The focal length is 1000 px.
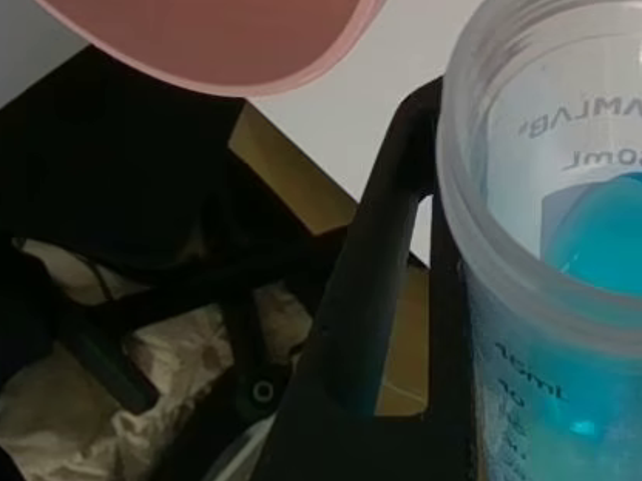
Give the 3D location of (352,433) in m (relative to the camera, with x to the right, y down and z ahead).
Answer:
(0.003, 0.015, 0.080)

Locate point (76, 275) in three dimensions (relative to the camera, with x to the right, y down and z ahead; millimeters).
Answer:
(-213, 28, 963)

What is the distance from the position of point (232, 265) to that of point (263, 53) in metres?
0.81

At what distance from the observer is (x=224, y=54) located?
0.722ft

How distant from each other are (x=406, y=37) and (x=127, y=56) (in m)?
0.09

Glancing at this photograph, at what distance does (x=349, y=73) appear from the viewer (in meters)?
0.32

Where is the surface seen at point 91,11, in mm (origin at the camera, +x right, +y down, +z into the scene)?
(-51, -53, 237)

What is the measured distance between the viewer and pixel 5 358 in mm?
893

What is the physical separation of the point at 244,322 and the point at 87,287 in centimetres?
15.5

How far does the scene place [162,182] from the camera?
0.93m

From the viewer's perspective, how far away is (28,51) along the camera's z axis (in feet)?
2.29

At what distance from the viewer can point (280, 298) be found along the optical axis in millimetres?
1082

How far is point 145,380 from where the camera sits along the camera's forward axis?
0.98 meters

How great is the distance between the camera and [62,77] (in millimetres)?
904

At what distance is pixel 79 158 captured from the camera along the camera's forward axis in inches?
35.09
